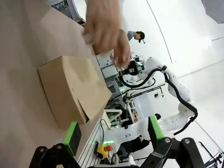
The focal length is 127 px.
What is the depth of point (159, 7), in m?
3.49
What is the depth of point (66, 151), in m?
0.09
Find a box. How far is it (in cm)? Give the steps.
Pixel: (75, 92)
Opposite edges: (63, 55), (88, 120)
Span in pixels = sqrt((88 - 63)^2 + (120 - 55)^2) = 70 px
Real span: about 18.2 cm
Depth = focal length * real span / span in pixels = 127 * 18.2 / 70 = 33.0 cm
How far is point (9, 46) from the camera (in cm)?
21.4
